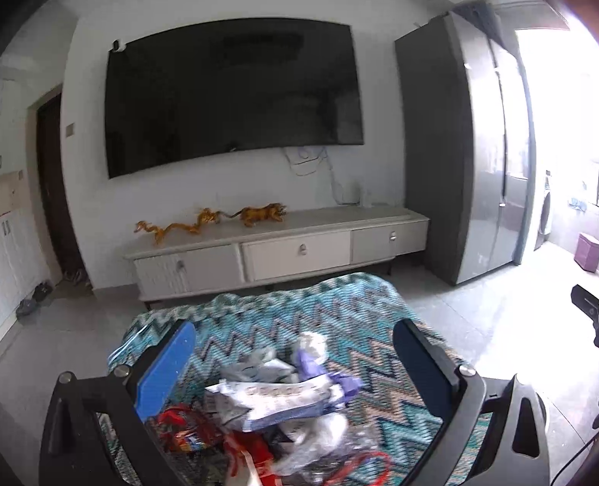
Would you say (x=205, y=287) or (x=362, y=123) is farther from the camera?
(x=362, y=123)

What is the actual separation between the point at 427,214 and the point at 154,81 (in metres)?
1.882

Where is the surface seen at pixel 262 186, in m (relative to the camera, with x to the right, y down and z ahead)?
(-0.215, -0.336, 1.358)

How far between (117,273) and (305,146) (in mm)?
1499

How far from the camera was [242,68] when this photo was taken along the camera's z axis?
3.365 feet

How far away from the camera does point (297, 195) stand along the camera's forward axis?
4.719 feet

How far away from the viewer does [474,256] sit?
1.185m

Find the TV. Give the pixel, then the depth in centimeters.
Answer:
(236, 93), 107.5 centimeters

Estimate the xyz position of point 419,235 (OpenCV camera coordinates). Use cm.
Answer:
(78.9, -5.7, 141.2)

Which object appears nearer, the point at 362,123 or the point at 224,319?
the point at 224,319

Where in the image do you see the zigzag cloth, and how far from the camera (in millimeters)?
(336, 311), 456 millimeters

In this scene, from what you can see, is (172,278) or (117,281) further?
(117,281)

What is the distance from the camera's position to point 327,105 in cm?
121.4

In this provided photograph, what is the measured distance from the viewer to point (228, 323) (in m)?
0.424

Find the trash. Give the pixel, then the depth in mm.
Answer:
(282, 407), 191 mm

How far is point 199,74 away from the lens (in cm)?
97.3

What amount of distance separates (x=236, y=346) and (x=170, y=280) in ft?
2.984

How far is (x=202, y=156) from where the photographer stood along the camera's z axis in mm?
1159

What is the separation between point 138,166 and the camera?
1058mm

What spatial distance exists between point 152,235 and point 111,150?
1.939 feet
